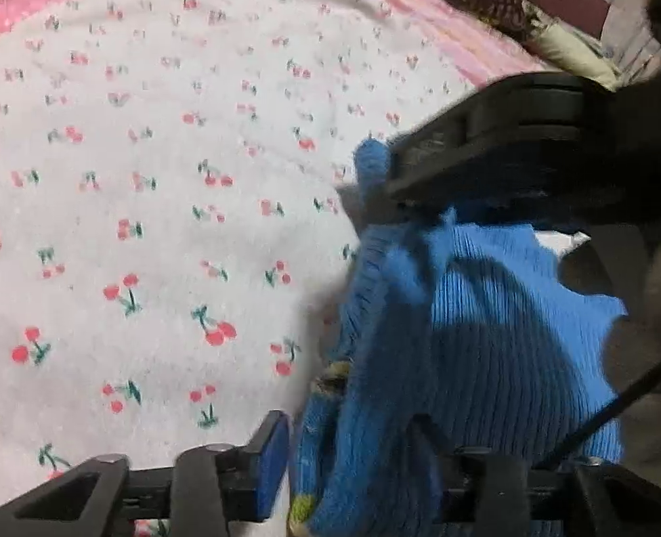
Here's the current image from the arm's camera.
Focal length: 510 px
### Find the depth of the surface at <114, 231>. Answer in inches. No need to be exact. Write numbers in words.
eight inches

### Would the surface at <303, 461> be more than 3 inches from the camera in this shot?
yes

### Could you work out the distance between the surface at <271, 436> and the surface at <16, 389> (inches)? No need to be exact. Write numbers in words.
three inches

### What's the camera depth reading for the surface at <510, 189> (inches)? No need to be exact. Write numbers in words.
five inches

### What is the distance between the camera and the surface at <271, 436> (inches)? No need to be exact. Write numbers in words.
five inches

